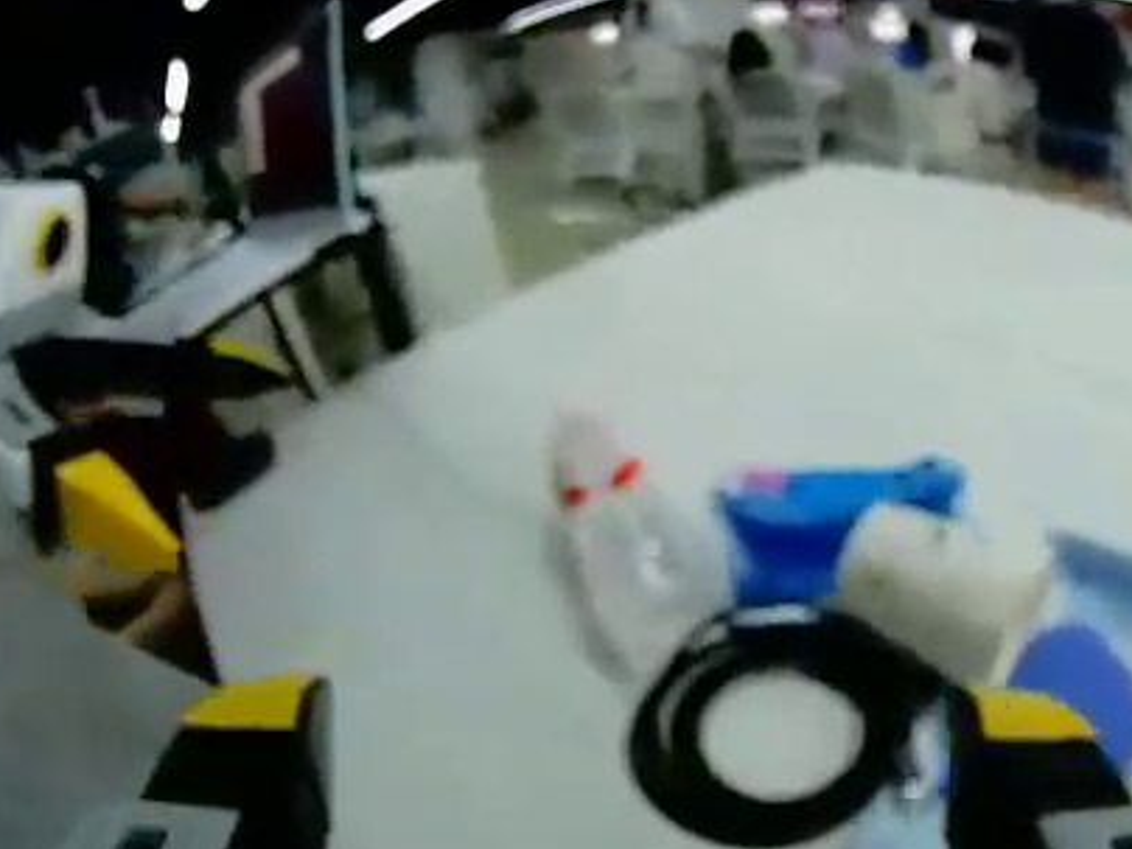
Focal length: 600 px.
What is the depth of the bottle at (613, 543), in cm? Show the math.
Physical size ≈ 6.0 cm
Edges: (569, 560), (685, 518)
Size in pixels = √((685 - 569)² + (560 - 518)²) = 123 px
Depth = focal length × physical size / size in pixels = 600 × 6.0 / 123 = 29.3 cm
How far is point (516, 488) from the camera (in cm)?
38.6
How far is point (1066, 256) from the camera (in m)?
0.568
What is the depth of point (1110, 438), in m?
0.315
